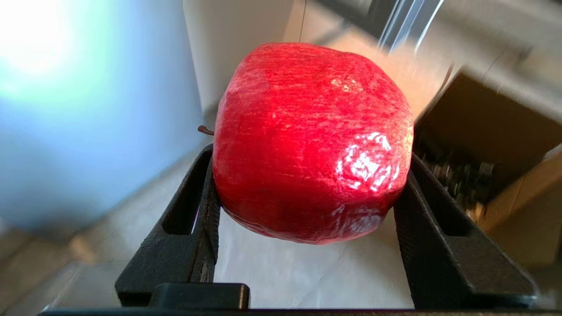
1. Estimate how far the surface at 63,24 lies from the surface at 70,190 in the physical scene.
approx. 46 cm
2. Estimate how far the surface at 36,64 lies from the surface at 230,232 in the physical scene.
approx. 72 cm
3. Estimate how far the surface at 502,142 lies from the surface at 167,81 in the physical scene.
approx. 119 cm
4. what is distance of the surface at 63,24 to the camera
approx. 54 cm
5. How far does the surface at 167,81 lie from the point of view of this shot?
approx. 81 cm
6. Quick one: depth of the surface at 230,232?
approx. 102 cm
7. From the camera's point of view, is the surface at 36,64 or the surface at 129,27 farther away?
the surface at 129,27
